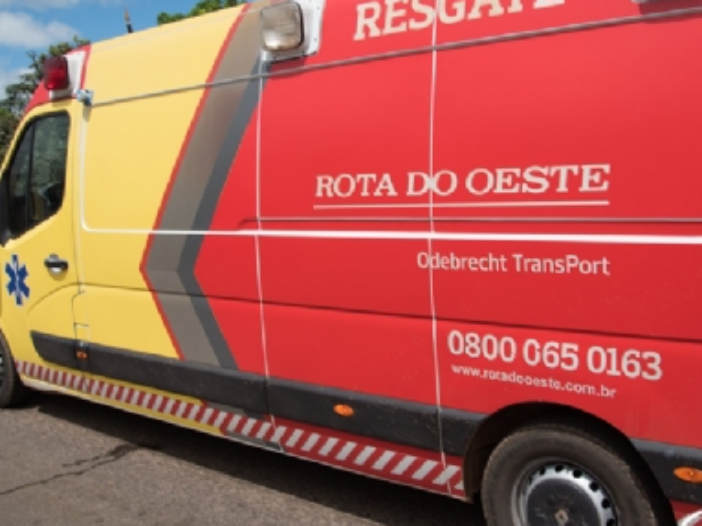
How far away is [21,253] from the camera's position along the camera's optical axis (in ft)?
18.8

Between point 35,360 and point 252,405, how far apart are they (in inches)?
97.4

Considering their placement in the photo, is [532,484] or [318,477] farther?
[318,477]

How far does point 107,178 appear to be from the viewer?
488 centimetres

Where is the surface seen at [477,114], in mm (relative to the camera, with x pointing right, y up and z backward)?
(523, 613, -3087)

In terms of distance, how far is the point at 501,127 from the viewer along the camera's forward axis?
3010 millimetres

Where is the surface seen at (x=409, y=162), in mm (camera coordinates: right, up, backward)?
(260, 444, -3319)

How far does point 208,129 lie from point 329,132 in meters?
0.89

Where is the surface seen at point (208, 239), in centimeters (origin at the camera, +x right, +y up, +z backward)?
(-77, 13, -423)

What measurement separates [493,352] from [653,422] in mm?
684

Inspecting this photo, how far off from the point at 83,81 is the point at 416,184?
2.85 metres

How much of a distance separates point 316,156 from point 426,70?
726mm

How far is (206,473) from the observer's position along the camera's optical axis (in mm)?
4755

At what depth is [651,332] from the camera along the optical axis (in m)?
2.66

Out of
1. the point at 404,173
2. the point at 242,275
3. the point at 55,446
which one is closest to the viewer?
the point at 404,173

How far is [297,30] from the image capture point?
373 cm

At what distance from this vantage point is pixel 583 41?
2.78 metres

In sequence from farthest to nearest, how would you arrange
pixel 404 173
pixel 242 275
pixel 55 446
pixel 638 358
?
pixel 55 446 > pixel 242 275 > pixel 404 173 > pixel 638 358

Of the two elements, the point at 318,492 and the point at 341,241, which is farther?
the point at 318,492

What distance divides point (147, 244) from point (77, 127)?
1094mm

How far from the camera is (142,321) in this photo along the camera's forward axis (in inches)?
188

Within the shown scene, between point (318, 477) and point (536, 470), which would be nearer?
point (536, 470)

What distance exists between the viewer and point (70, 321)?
17.6 ft
